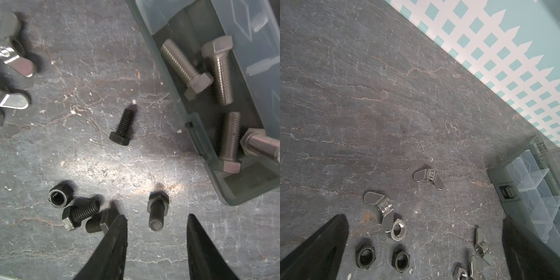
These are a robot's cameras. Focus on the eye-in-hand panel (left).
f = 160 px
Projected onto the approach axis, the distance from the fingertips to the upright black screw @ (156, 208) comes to 4.6 cm.
